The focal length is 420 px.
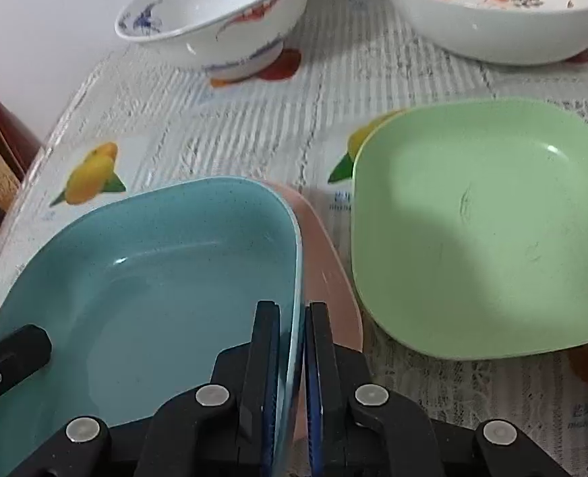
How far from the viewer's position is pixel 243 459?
0.065m

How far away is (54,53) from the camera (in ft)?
1.554

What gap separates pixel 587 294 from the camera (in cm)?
16.6

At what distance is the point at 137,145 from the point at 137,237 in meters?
0.176

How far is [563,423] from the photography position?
0.142 metres

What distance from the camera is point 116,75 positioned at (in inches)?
16.10

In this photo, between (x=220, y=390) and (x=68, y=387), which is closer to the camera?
(x=220, y=390)

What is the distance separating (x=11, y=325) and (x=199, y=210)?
102mm

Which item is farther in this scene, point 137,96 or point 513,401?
point 137,96

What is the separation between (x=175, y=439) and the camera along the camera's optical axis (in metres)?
0.064

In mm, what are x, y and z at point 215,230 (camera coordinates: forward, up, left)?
(164, 3, 31)

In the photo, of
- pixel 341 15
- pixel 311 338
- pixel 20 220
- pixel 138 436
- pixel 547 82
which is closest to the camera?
pixel 138 436

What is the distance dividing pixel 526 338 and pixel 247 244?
13.1cm

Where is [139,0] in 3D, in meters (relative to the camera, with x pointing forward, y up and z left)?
(0.324, 0.221, 0.146)

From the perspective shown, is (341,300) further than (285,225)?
Yes

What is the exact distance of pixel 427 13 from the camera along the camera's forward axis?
0.232 metres

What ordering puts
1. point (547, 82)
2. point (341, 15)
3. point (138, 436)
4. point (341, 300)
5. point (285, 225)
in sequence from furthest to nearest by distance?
1. point (341, 15)
2. point (547, 82)
3. point (341, 300)
4. point (285, 225)
5. point (138, 436)

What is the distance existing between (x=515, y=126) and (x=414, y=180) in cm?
7.1

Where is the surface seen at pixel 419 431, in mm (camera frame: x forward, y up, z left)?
(67, -35, -22)

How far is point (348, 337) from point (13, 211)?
34.2 cm

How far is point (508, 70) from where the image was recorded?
0.842ft

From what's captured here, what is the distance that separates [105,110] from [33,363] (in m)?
0.302

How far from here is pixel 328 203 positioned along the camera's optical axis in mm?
238
